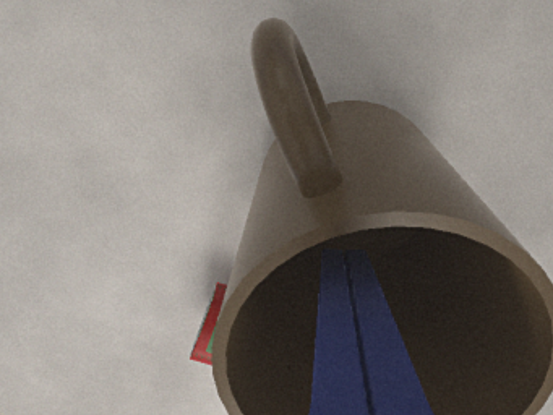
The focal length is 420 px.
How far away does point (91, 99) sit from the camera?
0.165 m

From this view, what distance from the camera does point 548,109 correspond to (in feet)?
0.498

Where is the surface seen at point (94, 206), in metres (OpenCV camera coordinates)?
(-0.076, -0.002, 0.187)

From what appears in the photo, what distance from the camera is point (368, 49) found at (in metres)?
0.148

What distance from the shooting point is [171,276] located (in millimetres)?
202

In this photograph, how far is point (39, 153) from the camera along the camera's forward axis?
17.8cm

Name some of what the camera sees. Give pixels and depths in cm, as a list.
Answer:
- mug [424, 274]: 15.6 cm

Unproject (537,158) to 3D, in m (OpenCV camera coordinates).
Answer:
(0.109, -0.022, 0.161)

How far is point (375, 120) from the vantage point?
130 millimetres

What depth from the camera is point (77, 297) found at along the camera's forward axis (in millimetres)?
211

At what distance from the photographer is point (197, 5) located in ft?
0.479
